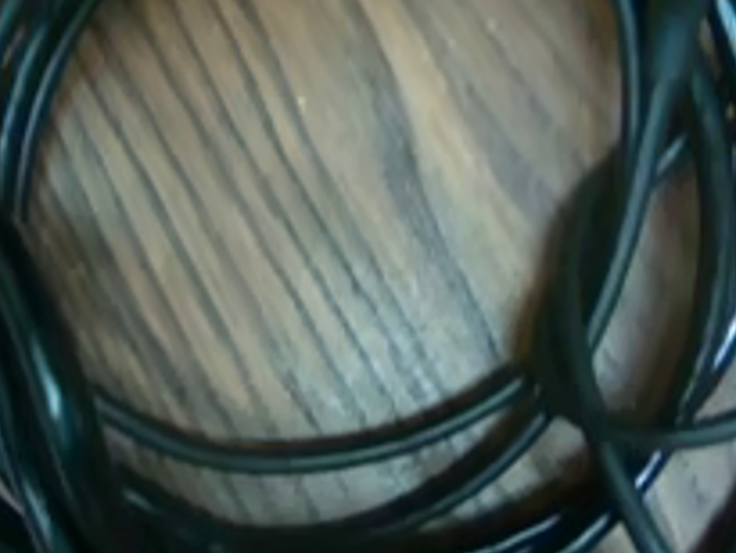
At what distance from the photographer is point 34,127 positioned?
173 millimetres

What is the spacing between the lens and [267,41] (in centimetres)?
18.4

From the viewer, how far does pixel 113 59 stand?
0.18 metres

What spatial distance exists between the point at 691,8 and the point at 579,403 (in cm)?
5.7

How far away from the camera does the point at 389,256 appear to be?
18.5 centimetres

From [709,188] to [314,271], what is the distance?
0.192 feet

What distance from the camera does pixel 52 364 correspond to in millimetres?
130

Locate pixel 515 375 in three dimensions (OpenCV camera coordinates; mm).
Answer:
(21, 15, 187)

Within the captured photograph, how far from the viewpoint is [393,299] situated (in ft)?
0.61

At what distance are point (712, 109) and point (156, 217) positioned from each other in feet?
0.27

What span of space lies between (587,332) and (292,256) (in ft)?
0.15

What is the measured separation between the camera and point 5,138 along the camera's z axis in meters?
0.17

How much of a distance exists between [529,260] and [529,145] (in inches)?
0.70

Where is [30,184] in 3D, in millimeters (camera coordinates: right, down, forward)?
(-52, -14, 176)

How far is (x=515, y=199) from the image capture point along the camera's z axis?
0.620 feet

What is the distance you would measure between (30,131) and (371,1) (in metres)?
0.06

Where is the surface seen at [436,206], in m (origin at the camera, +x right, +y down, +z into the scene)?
(0.009, -0.011, 0.187)

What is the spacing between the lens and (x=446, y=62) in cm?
18.8
